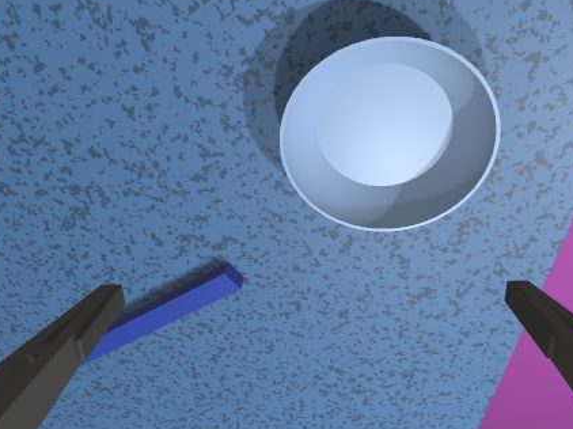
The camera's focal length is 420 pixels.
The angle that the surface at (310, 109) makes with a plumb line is 46 deg.
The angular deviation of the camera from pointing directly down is 38 deg.
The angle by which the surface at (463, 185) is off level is 60 deg.
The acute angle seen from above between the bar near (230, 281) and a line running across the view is 37 deg.
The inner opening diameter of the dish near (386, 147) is 10 cm.
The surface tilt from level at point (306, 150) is 46 deg.
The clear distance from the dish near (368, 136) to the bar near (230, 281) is 9 cm.
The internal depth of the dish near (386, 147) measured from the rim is 2 cm.
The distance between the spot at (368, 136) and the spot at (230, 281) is 14 cm.
